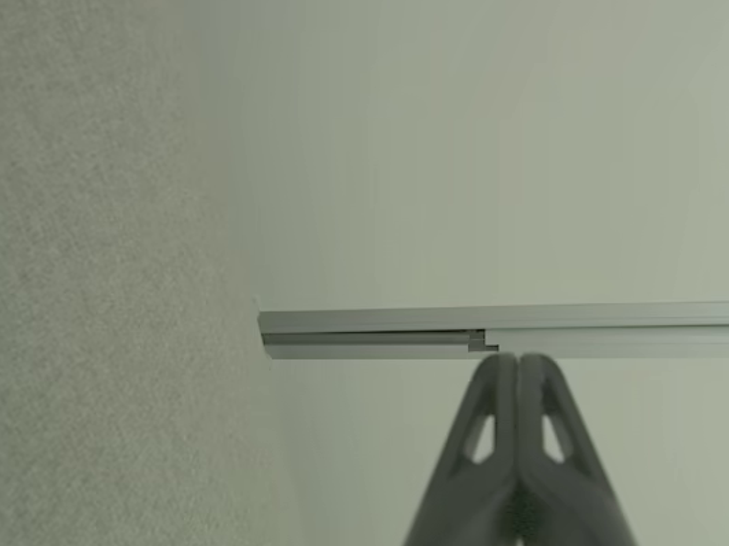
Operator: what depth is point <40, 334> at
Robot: 0.248 metres
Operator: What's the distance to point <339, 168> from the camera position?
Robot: 0.702 metres
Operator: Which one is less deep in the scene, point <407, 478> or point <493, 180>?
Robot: point <493, 180>
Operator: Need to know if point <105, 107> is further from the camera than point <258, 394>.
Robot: no
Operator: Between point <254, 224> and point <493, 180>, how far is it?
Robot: 0.250 metres
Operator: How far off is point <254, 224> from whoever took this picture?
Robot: 0.742 metres
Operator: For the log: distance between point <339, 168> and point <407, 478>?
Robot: 0.384 metres
